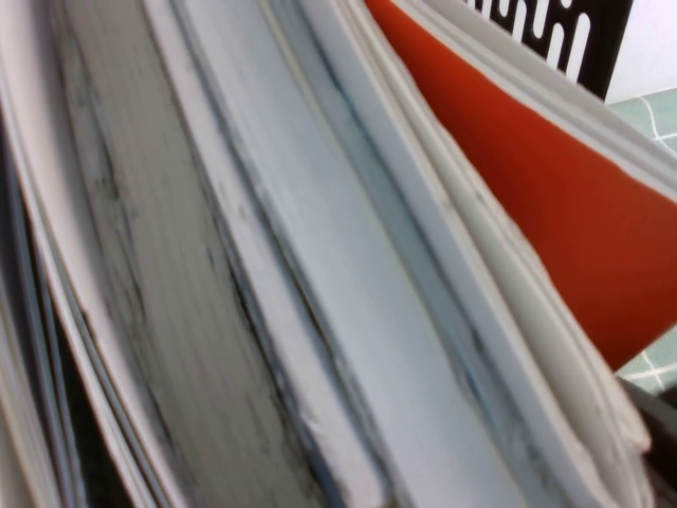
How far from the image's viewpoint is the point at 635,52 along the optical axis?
0.53m

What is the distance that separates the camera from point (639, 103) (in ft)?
1.84
